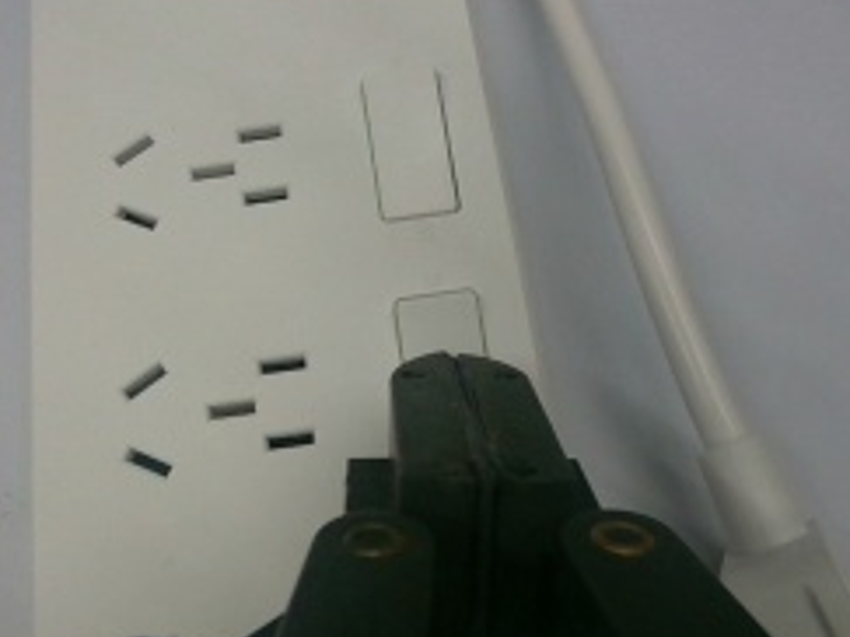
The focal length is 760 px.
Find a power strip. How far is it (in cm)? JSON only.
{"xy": [278, 250], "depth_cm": 13.1}
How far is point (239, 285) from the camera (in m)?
0.129
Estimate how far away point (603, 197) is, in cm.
15.5
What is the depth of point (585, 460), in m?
0.140
